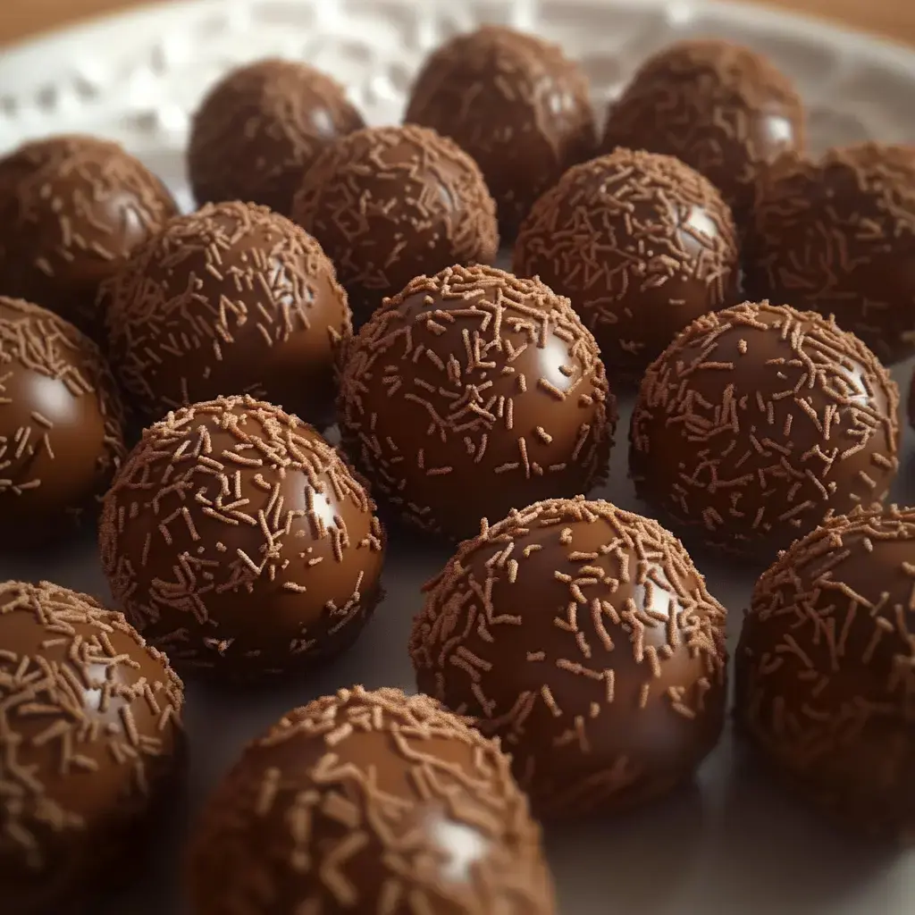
Answer this for the image: the point at (273, 121) closer to the camera than the chocolate truffle located at (577, 653)?
=> No.
Answer this for the image: the partially visible truffle located at (508, 112) closer to the camera than the point at (479, 380)?
=> No.
Answer this for the image: the point at (569, 589) closer to the camera than the point at (805, 203)?
=> Yes.
Now find how far the chocolate truffle located at (577, 653) is from the partially visible truffle located at (508, 112). Measure in inches. Round it. Leave out the unit.
=> 4
